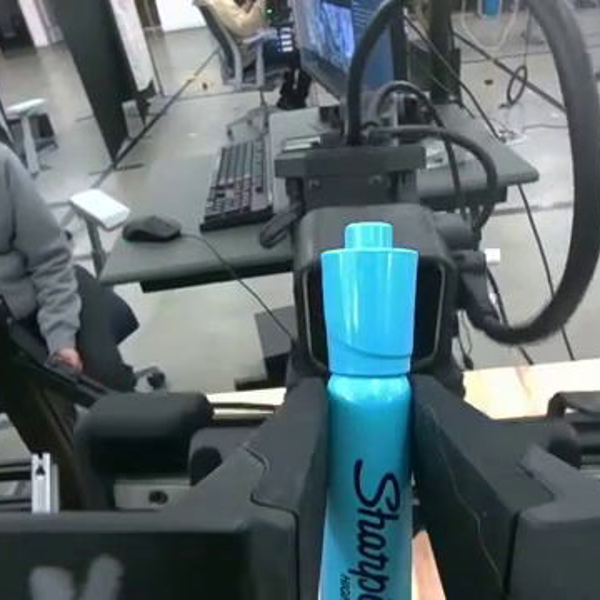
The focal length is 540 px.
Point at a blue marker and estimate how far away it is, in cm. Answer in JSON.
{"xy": [362, 450], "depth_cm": 9.1}
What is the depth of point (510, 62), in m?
4.485
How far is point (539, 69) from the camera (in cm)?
441.1
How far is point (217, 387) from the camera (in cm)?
202.7
